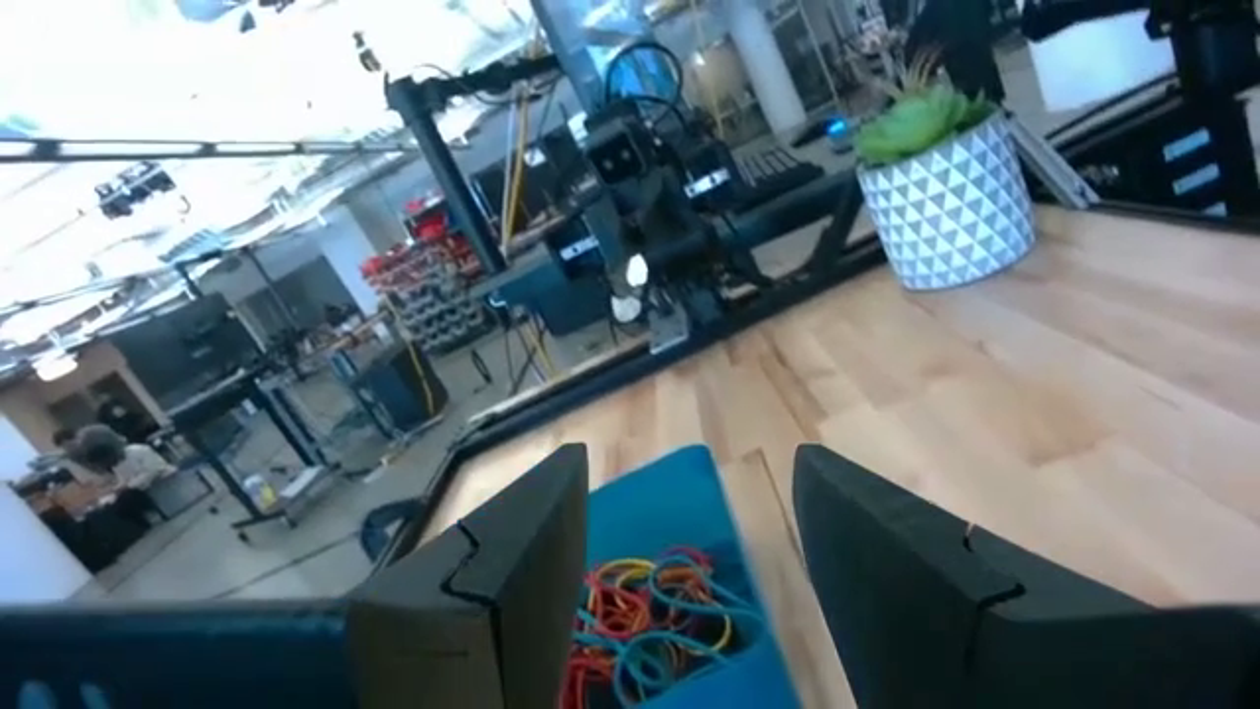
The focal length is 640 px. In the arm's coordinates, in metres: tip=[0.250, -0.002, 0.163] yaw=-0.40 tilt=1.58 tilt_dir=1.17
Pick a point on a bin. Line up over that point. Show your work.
Bin: at (688, 483)
Going straight down, the gripper lands: below the image
Gap right in the image ≈ -0.048 m
Gap up in the image ≈ 0.261 m
Image right, in the arm's axes = (cos(yaw), sin(yaw)) = (cos(-0.40), sin(-0.40)) = (0.921, -0.389)
Image up, in the arm's axes = (-sin(yaw), cos(yaw)) = (0.389, 0.921)
Move = gap right × image right + gap up × image up = -0.048 × (0.921, -0.389) + 0.261 × (0.389, 0.921) = (0.057, 0.259) m
Goal = tip + move = (0.250, -0.002) + (0.057, 0.259) = (0.307, 0.257) m
Length of the move = √(0.057² + 0.259²) = 0.265 m
Lined up already (within 0.02 m)? 0.265 ≥ 0.02, so no
